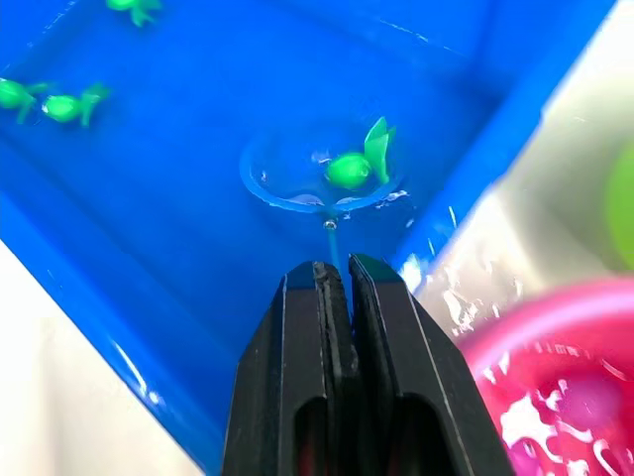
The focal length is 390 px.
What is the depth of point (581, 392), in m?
0.145
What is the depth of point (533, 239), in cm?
18.6
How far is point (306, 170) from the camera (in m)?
0.185
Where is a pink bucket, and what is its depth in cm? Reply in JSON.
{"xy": [547, 386], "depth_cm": 14.7}
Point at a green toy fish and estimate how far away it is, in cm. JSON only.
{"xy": [16, 96], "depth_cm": 21.2}
